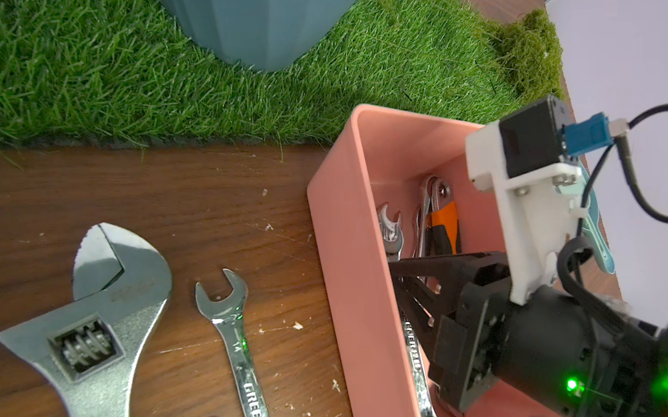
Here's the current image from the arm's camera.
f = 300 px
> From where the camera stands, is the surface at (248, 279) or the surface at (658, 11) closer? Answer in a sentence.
The surface at (248, 279) is in front.
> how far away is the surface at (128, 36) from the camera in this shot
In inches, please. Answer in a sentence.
It's 7.9 in away.
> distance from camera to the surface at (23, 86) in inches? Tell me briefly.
Maybe 6.8 in.
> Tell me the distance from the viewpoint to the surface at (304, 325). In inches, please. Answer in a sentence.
It's roughly 8.4 in from the lens.
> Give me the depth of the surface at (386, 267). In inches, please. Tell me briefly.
6.2 in.
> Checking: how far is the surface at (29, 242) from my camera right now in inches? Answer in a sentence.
The depth is 6.4 in.
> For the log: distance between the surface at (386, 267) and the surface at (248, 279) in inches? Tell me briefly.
Around 3.8 in.
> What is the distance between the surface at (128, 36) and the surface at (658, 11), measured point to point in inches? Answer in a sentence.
It comes to 31.3 in.
